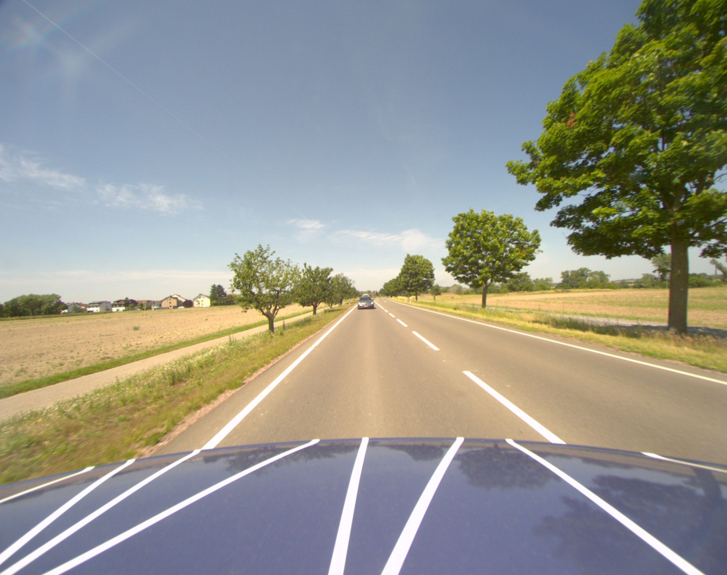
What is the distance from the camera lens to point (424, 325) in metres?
14.4

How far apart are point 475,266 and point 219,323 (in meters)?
31.0

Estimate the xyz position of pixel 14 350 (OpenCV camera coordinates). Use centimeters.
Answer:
(-2482, 450, 1998)

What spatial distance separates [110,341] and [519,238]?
113 ft

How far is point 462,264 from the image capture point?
22.4 m

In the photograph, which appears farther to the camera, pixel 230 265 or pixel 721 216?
pixel 230 265

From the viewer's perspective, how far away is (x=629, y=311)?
23.6 metres

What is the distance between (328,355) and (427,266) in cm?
4838

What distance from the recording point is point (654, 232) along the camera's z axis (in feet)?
23.3

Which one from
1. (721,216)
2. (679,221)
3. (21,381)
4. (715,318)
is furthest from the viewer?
(715,318)

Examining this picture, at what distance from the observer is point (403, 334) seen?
1133 cm

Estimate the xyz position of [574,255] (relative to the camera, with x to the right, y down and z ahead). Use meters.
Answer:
(8.57, -1.28, 11.37)

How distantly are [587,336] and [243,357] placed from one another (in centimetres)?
1154

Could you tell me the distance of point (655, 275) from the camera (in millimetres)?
8758

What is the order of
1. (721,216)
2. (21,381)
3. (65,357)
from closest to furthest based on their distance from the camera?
(721,216) → (21,381) → (65,357)

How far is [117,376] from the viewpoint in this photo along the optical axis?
1120 cm

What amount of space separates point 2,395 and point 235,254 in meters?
10.3

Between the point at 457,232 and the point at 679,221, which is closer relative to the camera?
the point at 679,221

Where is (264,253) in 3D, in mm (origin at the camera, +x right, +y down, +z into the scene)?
(-6305, -2146, 18079)

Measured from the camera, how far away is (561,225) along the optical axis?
11.5 meters

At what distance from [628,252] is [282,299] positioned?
51.7ft

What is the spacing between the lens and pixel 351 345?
926cm
